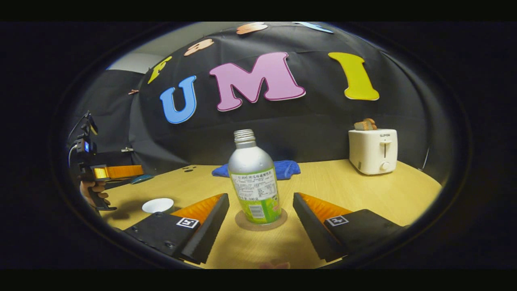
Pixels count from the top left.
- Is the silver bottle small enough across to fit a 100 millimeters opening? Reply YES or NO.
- YES
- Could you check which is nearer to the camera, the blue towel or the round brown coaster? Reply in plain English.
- Should be the round brown coaster.
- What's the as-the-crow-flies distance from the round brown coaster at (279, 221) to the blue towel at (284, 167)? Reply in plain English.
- About 265 millimeters apart.
